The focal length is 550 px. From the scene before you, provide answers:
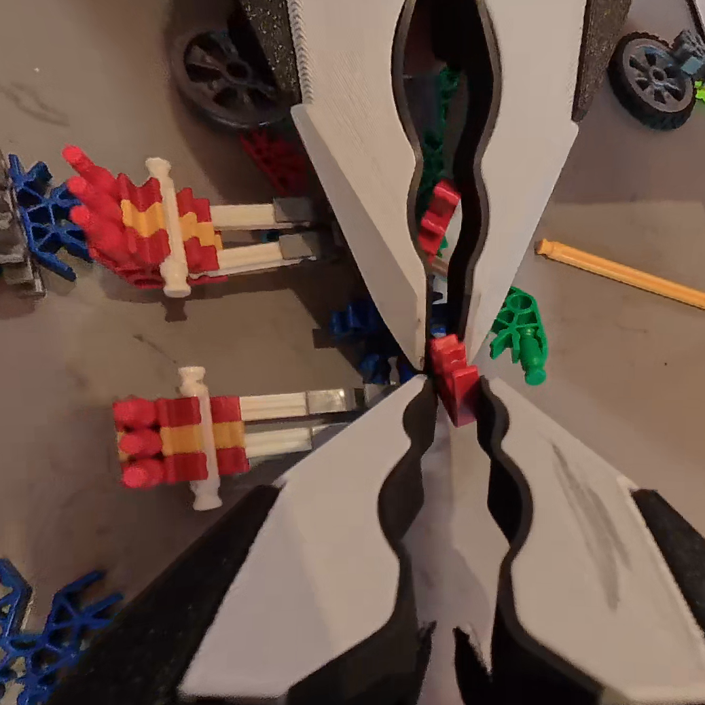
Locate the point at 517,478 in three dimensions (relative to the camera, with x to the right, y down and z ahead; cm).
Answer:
(3.1, 2.3, 9.2)

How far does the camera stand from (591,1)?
12.2 centimetres

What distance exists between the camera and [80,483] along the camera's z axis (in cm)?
15.7

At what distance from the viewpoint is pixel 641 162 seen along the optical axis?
23.6cm

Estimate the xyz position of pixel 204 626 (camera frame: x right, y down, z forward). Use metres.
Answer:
(-0.018, 0.036, 0.071)

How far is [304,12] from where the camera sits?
0.394ft

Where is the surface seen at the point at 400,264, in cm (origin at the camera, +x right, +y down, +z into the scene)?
(1.3, -1.9, 13.0)

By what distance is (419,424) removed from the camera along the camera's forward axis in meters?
0.117

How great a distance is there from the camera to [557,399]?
0.614ft

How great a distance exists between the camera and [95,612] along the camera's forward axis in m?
0.140

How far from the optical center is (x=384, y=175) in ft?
0.414

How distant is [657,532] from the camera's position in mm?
74
